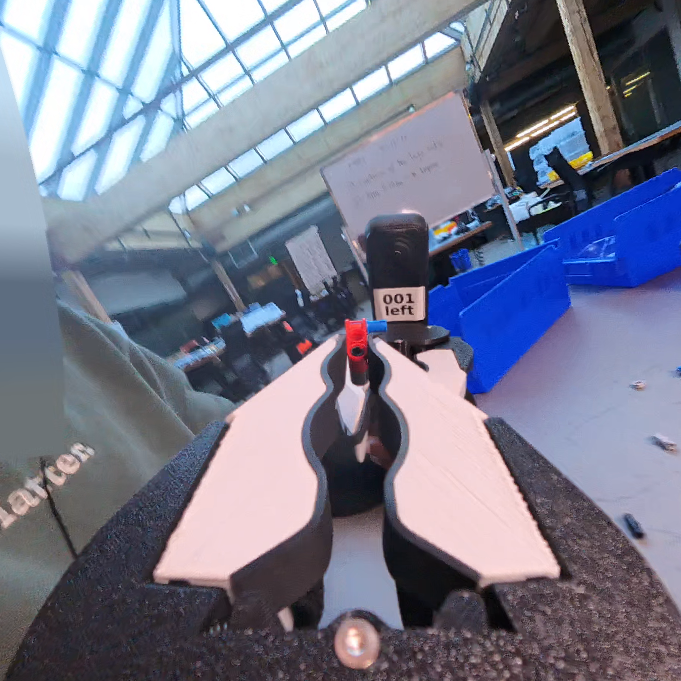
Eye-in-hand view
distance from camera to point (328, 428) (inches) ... 4.0
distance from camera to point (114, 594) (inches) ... 2.3
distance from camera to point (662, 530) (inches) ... 7.9
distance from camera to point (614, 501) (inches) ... 9.2
